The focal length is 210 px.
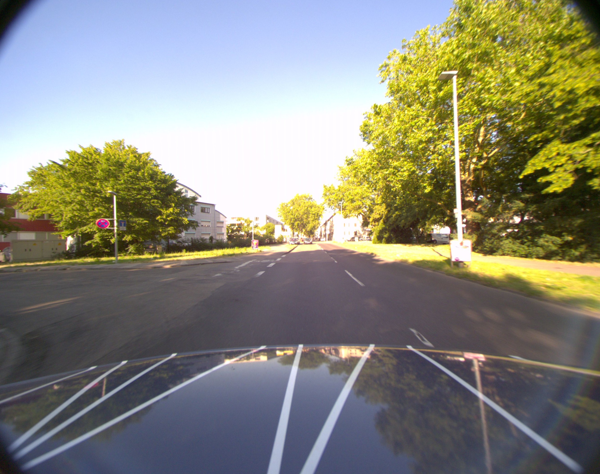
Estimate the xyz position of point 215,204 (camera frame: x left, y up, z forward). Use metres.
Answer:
(21.94, 8.82, 54.15)

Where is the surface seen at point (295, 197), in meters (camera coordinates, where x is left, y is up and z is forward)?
(1.71, 13.72, 69.28)

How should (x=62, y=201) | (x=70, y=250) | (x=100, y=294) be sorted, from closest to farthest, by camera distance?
(x=100, y=294)
(x=62, y=201)
(x=70, y=250)

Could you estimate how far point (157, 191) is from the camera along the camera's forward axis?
22.1 metres

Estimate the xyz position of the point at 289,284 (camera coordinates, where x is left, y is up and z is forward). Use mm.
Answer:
(411, -1576, 7434)

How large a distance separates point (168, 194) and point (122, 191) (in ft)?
12.1

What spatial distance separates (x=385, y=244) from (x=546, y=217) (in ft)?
66.4

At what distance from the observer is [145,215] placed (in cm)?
2403

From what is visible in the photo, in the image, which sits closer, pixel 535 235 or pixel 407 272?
pixel 407 272

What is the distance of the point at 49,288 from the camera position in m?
7.91

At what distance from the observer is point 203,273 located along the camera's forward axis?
1026cm

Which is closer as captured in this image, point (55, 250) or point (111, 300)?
point (111, 300)

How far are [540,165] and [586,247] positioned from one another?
18.9 ft

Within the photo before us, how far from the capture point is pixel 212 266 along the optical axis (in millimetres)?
12905

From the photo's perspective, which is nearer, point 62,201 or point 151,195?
point 62,201

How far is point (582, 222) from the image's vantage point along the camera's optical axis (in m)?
9.28

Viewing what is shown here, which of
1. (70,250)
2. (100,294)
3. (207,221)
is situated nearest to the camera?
(100,294)

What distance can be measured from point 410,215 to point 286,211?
155 feet

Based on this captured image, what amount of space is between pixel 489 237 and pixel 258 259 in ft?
51.2

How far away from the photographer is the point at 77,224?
65.7 feet

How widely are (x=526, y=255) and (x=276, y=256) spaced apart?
53.0 ft

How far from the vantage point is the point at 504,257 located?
1324cm

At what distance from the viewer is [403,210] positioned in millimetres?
30363
